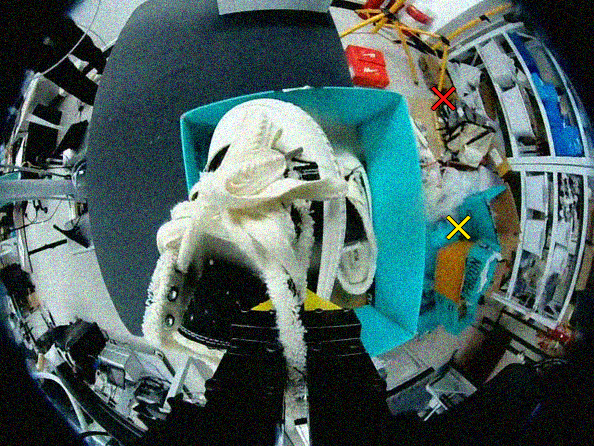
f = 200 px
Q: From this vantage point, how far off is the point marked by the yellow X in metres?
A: 1.068
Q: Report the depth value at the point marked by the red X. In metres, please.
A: 1.145
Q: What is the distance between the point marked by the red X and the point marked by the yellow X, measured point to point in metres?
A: 1.162
